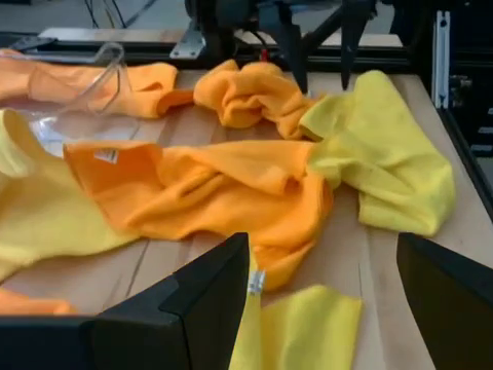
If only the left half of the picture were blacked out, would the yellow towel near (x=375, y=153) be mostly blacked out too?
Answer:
No
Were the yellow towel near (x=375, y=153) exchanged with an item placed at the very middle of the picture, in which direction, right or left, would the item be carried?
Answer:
Right
